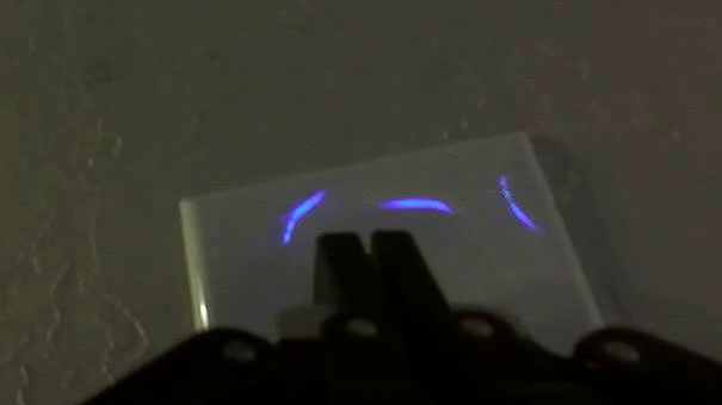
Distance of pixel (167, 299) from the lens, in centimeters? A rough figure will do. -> 19 cm
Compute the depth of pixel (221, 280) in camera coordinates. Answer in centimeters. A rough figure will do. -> 19 cm
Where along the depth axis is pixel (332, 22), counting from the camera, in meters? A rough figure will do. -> 0.22 m
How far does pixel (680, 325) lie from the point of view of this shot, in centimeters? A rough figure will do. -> 19 cm
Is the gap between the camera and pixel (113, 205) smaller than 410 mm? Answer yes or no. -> yes
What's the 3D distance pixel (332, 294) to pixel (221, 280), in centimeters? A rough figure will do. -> 5 cm
